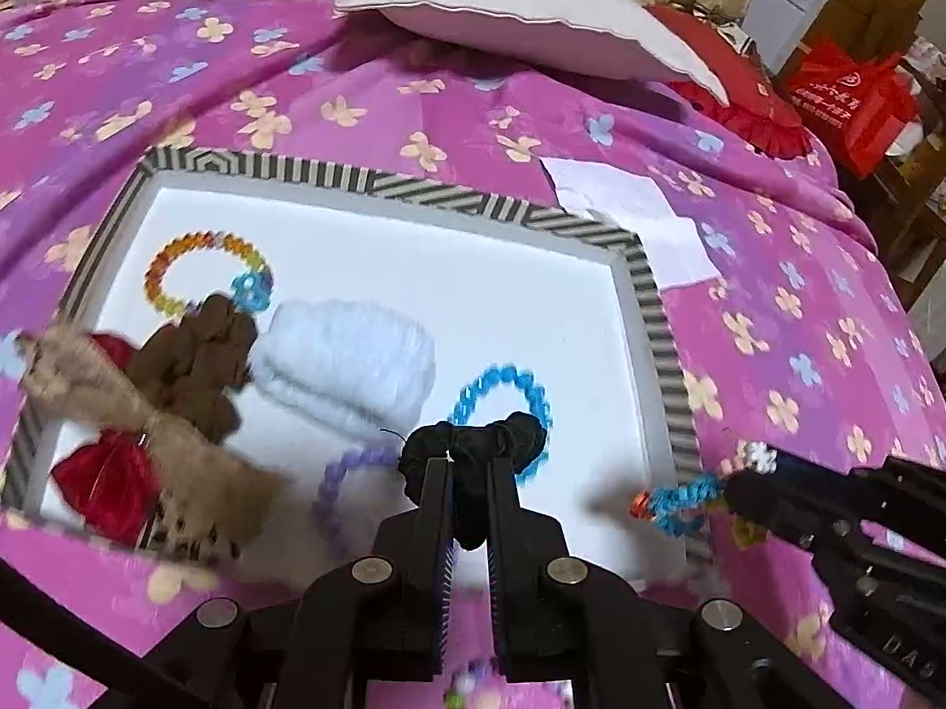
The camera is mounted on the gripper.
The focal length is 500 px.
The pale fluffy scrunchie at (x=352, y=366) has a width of 8 centimetres.
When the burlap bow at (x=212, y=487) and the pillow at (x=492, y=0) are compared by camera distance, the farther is the pillow.
